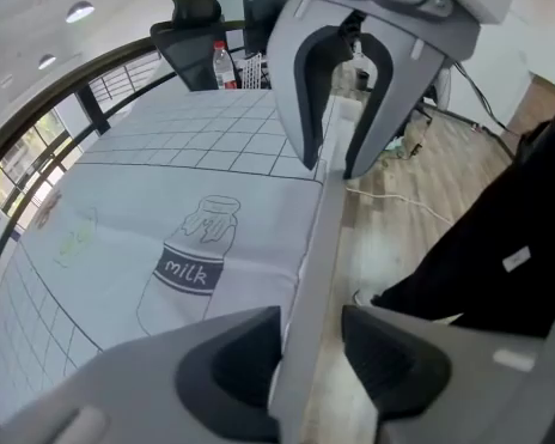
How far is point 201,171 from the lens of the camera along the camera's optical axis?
11.31 inches

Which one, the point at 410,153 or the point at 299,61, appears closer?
the point at 299,61

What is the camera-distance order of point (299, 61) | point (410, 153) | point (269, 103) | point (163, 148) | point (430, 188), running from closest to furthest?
point (299, 61), point (163, 148), point (269, 103), point (430, 188), point (410, 153)

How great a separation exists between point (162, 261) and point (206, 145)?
232 mm

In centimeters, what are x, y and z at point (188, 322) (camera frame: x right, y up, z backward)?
(-9.2, -10.0, -16.5)

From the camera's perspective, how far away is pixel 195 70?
25.10 inches

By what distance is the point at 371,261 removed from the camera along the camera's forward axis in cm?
89.5

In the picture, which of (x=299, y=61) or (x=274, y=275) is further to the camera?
(x=274, y=275)

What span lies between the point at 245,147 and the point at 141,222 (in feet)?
0.68

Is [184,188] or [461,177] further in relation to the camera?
[461,177]

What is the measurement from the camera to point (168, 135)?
1.236 ft

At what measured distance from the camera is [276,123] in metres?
0.35

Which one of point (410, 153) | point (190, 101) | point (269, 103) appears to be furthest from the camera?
point (410, 153)

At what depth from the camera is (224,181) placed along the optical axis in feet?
0.88

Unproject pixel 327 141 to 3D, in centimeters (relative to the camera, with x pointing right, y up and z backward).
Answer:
(8.9, 15.0, -30.7)

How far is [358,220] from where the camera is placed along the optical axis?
3.416 ft

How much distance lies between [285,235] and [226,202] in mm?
95

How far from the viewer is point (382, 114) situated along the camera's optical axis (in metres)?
0.08

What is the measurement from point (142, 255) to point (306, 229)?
8.37 inches

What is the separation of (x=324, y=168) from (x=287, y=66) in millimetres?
193

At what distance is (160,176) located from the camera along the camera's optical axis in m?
0.29

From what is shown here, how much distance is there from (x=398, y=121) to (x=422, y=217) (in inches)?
50.24

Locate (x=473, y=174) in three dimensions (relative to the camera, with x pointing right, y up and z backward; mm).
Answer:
(1938, 481, -1141)
